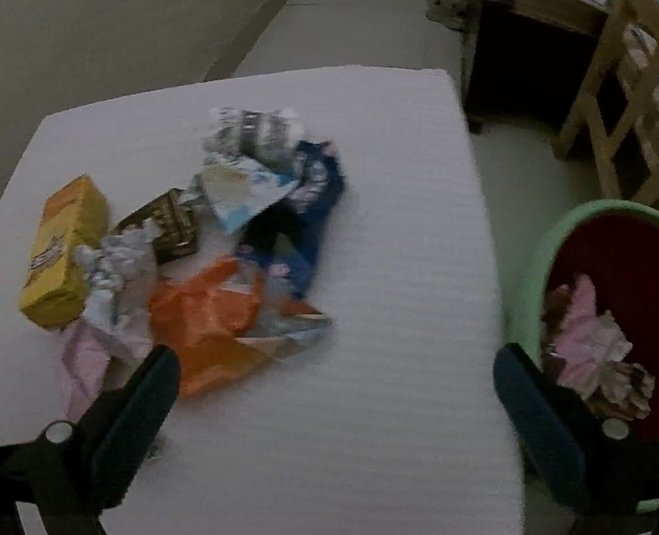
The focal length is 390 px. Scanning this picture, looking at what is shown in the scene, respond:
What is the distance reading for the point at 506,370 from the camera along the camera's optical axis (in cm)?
9.9

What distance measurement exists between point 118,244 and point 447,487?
0.850 ft

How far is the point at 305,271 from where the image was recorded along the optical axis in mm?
271

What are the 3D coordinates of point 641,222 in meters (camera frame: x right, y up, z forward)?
(0.269, 0.033, 0.259)

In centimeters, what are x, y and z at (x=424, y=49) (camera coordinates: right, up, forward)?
(30.8, 70.3, 110.6)

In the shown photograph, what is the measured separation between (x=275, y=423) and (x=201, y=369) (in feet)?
0.191

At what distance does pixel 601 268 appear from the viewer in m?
0.318

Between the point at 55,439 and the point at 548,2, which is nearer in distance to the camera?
the point at 55,439

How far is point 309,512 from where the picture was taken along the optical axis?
8.30 inches

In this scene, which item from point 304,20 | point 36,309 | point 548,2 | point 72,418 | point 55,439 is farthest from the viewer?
point 304,20

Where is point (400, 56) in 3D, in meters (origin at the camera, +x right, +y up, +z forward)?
(0.223, 0.663, 1.097)

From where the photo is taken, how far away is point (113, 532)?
203 millimetres

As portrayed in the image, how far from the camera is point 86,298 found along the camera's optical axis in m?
0.239

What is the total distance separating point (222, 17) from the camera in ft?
3.212

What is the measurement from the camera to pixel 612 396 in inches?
11.87

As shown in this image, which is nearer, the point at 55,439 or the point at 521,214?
the point at 55,439

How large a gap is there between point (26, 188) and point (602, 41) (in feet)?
3.325

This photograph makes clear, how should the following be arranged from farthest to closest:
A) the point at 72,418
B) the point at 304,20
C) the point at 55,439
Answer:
1. the point at 304,20
2. the point at 72,418
3. the point at 55,439

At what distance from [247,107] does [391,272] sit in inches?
9.11

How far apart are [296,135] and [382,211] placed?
9.2 centimetres

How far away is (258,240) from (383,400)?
0.141 metres

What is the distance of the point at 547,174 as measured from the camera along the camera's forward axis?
2.775 ft

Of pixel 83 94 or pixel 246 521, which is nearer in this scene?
pixel 246 521
